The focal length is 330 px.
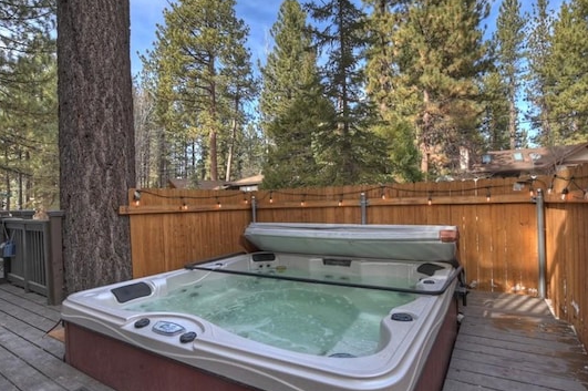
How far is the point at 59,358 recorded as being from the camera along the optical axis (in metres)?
2.30

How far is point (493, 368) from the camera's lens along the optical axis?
2028mm

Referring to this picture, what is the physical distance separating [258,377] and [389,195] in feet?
11.2

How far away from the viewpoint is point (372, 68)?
1024 centimetres

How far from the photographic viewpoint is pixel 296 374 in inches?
48.0

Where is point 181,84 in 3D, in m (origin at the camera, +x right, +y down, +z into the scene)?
(-4.13, -4.08, 12.41)

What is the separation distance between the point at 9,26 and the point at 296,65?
8347 mm

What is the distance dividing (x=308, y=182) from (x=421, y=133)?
501 centimetres

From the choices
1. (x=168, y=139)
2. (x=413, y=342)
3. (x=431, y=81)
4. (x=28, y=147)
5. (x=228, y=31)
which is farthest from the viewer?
(x=168, y=139)

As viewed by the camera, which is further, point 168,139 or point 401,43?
point 168,139

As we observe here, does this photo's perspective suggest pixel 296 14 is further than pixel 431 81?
Yes

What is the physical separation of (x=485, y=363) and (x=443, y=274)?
86cm

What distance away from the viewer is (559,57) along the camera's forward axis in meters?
9.84

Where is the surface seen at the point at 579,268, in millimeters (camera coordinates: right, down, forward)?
(2047, 523, 2238)

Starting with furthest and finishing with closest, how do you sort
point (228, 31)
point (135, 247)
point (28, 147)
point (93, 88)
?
point (228, 31)
point (28, 147)
point (135, 247)
point (93, 88)

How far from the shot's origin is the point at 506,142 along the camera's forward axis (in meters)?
15.3

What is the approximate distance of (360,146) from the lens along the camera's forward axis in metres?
7.32

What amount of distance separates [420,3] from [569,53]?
476cm

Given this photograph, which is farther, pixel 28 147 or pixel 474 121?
pixel 474 121

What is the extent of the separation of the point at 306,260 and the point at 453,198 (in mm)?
1967

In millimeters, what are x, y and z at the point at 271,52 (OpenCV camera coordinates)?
(-844, -5657, 13215)

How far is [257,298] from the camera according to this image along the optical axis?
3.52 m

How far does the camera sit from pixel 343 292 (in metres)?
3.41
